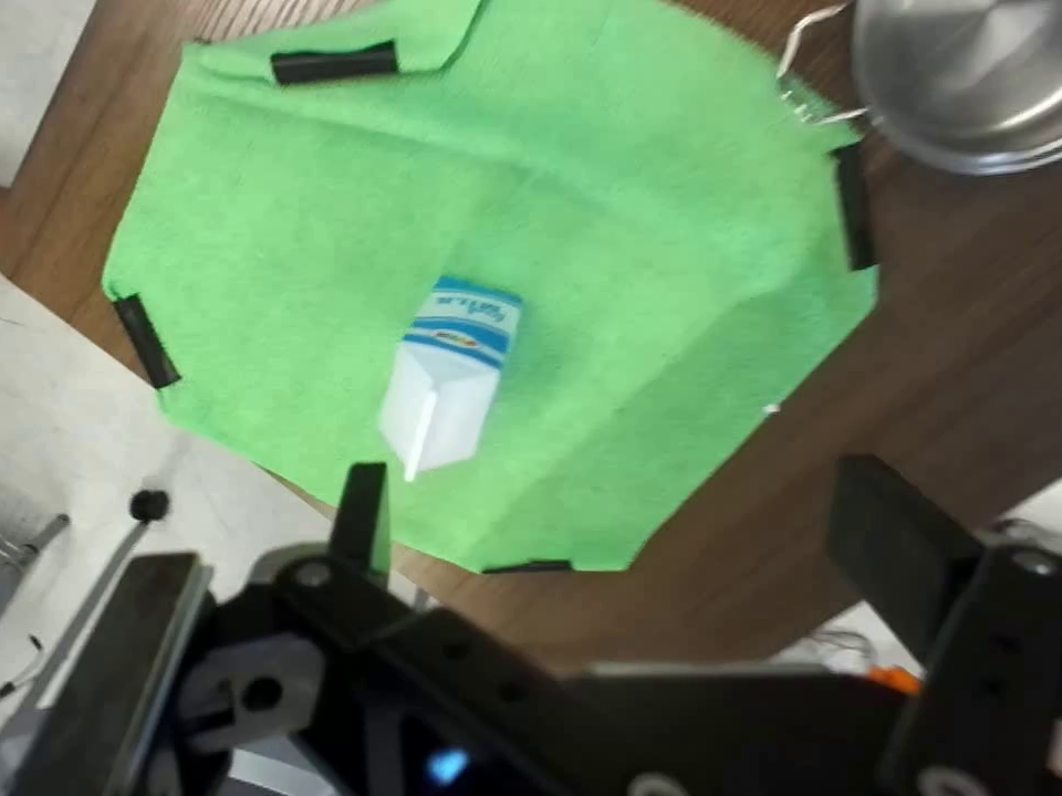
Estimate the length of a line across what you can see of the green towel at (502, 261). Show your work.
Real size ≈ 29.5 cm
Edge pixels: (157, 132), (804, 374)
Size in pixels = √((804 - 157)² + (374 - 132)²) = 691 px
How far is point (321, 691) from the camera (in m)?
0.114
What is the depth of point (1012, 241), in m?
0.310
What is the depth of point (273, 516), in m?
1.311
